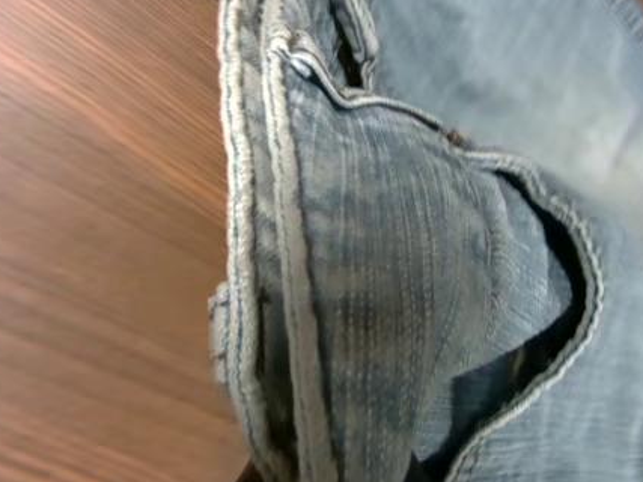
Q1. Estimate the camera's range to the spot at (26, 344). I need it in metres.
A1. 0.219 metres

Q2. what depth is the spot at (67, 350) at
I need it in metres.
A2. 0.224 metres

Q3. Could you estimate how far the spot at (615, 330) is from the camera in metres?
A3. 0.314 metres

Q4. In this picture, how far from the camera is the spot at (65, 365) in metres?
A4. 0.225 metres

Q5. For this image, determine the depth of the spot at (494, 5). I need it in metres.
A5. 0.265 metres

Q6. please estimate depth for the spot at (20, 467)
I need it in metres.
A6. 0.223 metres

